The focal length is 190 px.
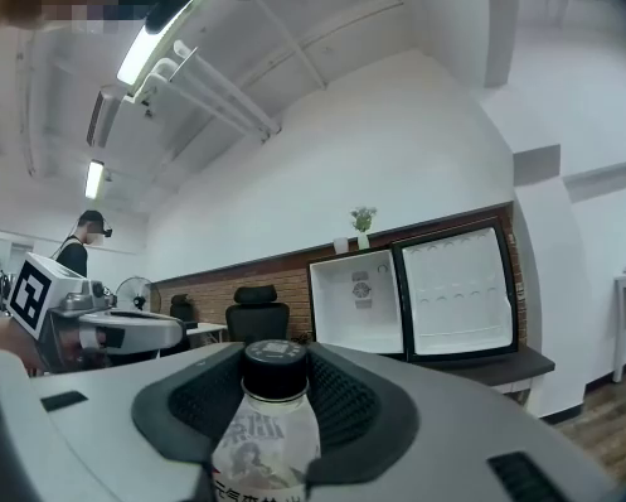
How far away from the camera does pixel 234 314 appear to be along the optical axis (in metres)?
1.434

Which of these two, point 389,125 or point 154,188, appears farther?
point 154,188

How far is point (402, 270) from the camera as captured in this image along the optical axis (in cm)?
70.8

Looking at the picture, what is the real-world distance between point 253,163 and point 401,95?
163.9 centimetres

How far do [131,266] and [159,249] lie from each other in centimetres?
106.1

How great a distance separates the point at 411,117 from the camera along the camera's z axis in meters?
1.273

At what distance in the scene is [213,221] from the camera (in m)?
2.215

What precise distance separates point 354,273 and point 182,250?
2.700 meters

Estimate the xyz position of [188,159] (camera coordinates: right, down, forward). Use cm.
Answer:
(-186.8, -142.6, 235.4)

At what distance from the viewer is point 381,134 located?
138.3 cm

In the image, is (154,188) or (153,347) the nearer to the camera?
(153,347)

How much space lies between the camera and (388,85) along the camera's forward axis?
1.375 metres

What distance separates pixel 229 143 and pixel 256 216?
4.362ft

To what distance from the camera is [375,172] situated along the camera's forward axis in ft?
4.526

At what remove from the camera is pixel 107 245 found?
2.633 metres

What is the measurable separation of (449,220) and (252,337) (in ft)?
5.405

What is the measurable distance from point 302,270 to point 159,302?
3.117 meters

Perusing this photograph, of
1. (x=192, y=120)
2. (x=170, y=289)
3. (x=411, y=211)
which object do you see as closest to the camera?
(x=411, y=211)

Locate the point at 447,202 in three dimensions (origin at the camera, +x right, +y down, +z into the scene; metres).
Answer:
(0.890, -0.309, 1.133)

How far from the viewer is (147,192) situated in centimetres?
280.7

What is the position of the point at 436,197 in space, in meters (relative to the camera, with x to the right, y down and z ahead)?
(0.831, -0.349, 1.171)

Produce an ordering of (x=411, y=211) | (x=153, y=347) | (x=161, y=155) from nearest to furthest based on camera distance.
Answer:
1. (x=153, y=347)
2. (x=411, y=211)
3. (x=161, y=155)

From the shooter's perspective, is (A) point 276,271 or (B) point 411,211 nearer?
(B) point 411,211
